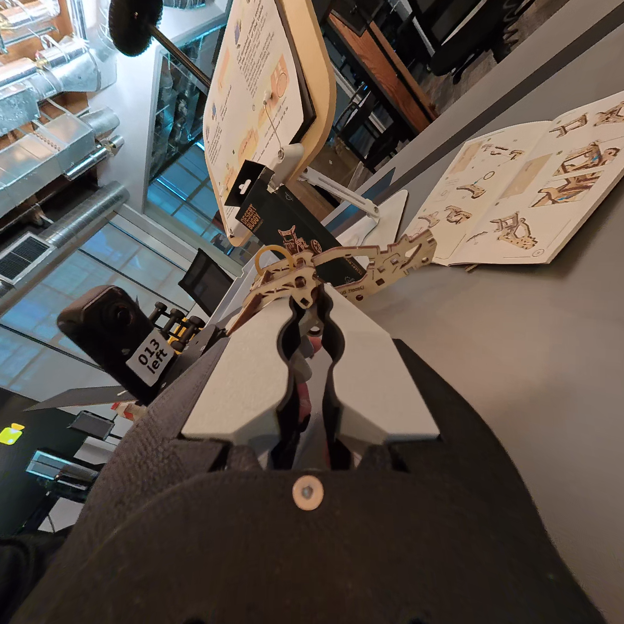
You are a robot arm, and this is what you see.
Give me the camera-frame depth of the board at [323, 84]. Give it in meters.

0.257 m

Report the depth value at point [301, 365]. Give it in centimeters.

18.4 cm

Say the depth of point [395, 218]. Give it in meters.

0.382 m

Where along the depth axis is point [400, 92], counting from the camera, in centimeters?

207.6 cm

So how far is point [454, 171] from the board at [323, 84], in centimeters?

17.0 cm

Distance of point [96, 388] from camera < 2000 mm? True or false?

True

